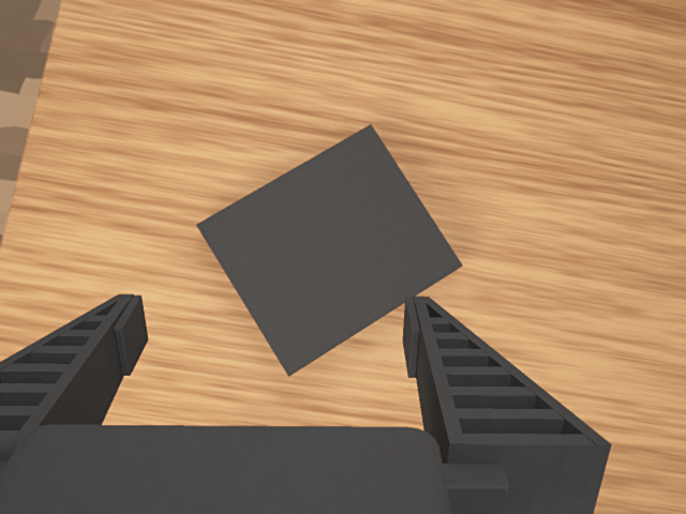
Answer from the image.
- depth to the box at (328, 248): 405 mm
- distance camera to point (379, 189): 415 mm
- point (17, 305) to the box at (328, 248) straight line: 208 mm
- real distance point (219, 49) to point (204, 134): 65 mm
- direct distance point (83, 108)–point (379, 189): 214 mm
- distance between point (632, 337) and point (330, 27): 315 mm
- point (204, 134) distance to camera: 433 mm
- point (632, 337) camera range: 438 mm
